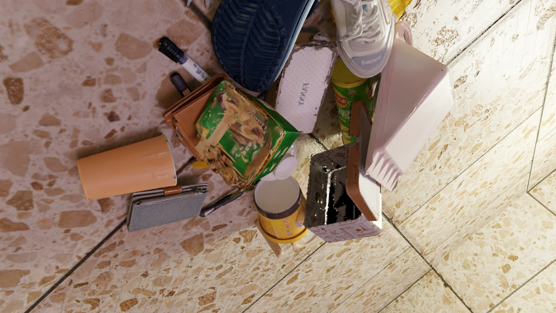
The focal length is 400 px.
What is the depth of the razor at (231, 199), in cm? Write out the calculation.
Edge pixels: (199, 214), (259, 181)
True size across the view ~ 13.5 cm
Apparent size = sqrt((259 - 199)**2 + (214 - 181)**2) = 68 px
Depth = focal length * true size / apparent size = 400 * 13.5 / 68 = 79.4 cm
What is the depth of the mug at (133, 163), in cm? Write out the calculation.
Edge pixels: (81, 184), (172, 158)
True size across the view ~ 13.7 cm
Apparent size = sqrt((172 - 81)**2 + (184 - 158)**2) = 95 px
Depth = focal length * true size / apparent size = 400 * 13.7 / 95 = 57.7 cm
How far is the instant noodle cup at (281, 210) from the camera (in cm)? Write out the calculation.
Edge pixels: (288, 177), (288, 243)
True size across the view ~ 13.5 cm
Apparent size = 243 - 177 = 66 px
Depth = focal length * true size / apparent size = 400 * 13.5 / 66 = 81.8 cm
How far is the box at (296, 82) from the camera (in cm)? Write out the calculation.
Edge pixels: (329, 39), (284, 118)
True size across the view ~ 14.5 cm
Apparent size = sqrt((329 - 284)**2 + (118 - 39)**2) = 91 px
Depth = focal length * true size / apparent size = 400 * 14.5 / 91 = 63.7 cm
